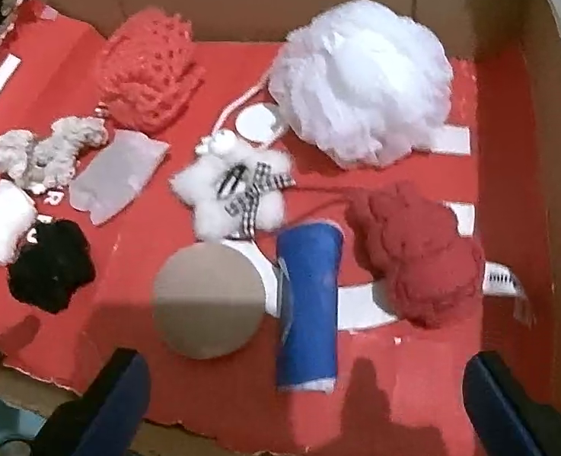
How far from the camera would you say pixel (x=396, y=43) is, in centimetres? 20.5 centimetres
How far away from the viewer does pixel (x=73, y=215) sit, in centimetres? 25.4 centimetres
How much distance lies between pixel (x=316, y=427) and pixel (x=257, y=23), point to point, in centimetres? 25.2 centimetres
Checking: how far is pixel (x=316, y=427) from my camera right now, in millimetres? 179 millimetres
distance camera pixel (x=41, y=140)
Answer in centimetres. 26.5 centimetres
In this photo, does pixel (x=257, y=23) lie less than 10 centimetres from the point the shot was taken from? no
